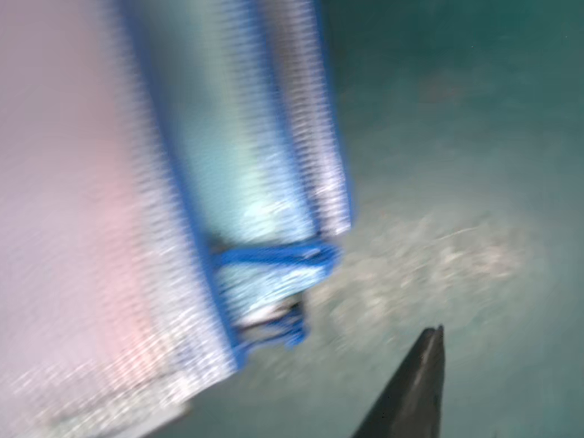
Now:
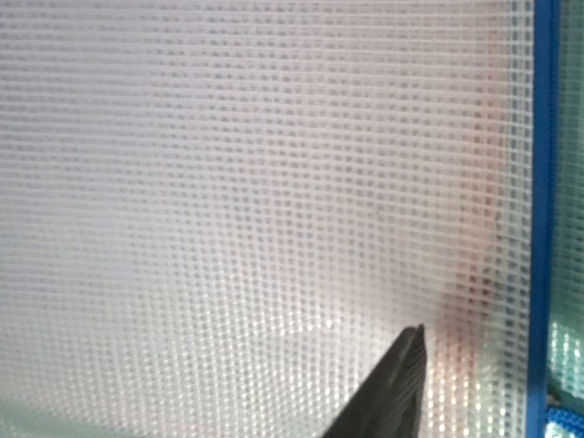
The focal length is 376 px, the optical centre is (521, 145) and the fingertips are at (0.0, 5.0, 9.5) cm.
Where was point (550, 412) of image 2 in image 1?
[226, 257]
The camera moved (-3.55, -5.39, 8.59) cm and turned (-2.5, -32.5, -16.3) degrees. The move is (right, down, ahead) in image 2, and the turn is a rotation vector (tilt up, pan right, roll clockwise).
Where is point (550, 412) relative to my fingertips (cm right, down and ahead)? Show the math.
In image 1: (226, 257)
Lens distortion: small
Without the rotation = (226, 257) rotated by (2.5, 32.5, 16.3) degrees = (471, 176)
Shift in y = 176 − 412 = -236 px
Pixels from centre = 176 − 145 = 31 px
Depth = (focal length × move down − pixels from centre × move ahead) ÷ shift = (376 × (-5.39) − 31 × 8.59) ÷ (-236) = (-2026.64 − 266.29) ÷ (-236) = -2292.93 ÷ (-236) = 9.7 cm
Right of the camera ≈ 0.8 cm
Down from the camera ≈ 6.5 cm
From the fingertips = (right, down, depth) − fingertips = (0.8, 6.5, 9.7) − (0.0, 5.0, 9.5) = (0.8, 1.5, 0.2) cm
Would closing now pinch that exact spot? maybe
